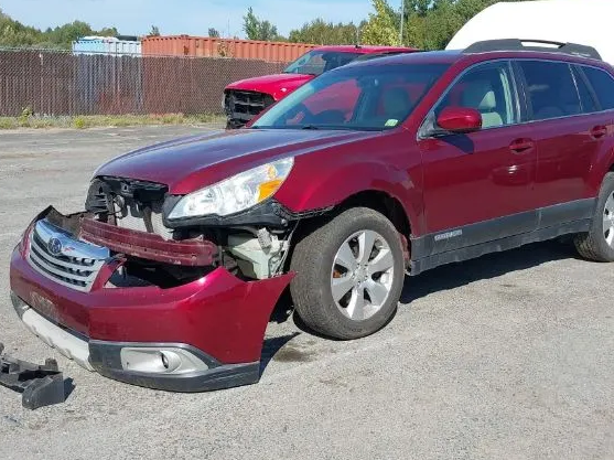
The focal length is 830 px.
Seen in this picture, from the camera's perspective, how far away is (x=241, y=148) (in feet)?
15.9

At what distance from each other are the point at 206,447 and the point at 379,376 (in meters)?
1.15

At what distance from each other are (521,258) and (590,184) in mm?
957

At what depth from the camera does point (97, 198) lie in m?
4.84

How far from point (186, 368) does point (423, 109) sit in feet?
7.91

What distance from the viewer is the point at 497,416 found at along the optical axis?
13.1 ft

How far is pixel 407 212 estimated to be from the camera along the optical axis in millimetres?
5092

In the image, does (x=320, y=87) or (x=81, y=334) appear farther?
(x=320, y=87)

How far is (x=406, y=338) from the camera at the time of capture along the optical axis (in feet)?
16.6

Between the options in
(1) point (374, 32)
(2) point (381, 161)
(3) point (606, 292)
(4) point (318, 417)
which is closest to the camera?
(4) point (318, 417)

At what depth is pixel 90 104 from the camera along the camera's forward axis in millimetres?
23947

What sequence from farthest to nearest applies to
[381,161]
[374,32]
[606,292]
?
1. [374,32]
2. [606,292]
3. [381,161]

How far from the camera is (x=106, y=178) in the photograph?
4.74m

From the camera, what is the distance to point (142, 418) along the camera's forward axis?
13.0 feet

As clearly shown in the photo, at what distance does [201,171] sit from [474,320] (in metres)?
2.13

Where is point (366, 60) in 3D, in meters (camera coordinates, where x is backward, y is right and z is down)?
(-6.53, 0.47, -1.34)

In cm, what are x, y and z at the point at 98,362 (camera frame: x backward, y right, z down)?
(-402, -99, 63)

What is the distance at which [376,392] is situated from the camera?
425 cm

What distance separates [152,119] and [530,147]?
19.9m

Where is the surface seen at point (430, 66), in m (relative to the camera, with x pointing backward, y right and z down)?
(-5.77, 0.86, -1.14)

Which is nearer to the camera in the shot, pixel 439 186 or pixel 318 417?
pixel 318 417

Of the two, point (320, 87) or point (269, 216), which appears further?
point (320, 87)

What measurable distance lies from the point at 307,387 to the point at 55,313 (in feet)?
4.40
